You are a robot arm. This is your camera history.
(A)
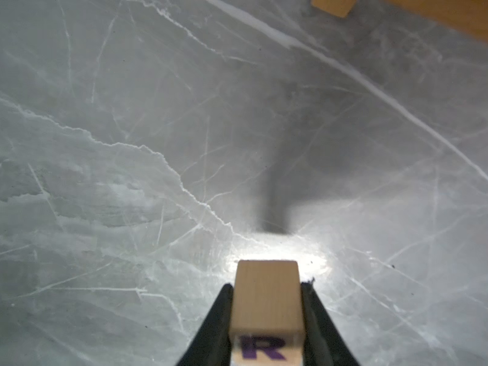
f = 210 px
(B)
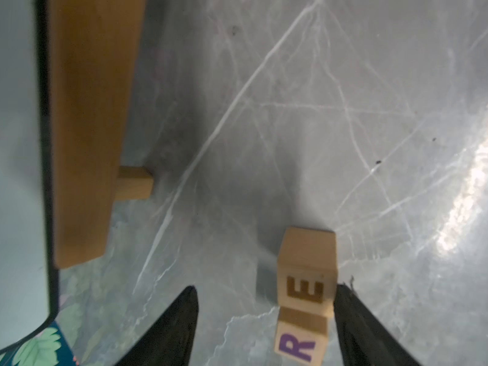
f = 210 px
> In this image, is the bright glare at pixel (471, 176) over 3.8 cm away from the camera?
Yes.
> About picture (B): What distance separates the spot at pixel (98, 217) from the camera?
10.7 cm.
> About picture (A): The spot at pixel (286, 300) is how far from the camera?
9.1 cm.
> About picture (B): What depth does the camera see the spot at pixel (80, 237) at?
10.9 cm.
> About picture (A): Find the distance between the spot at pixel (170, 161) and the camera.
13.8 cm.
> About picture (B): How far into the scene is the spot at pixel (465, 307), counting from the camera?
10.7 cm.
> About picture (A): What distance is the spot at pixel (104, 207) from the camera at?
15.7 cm.
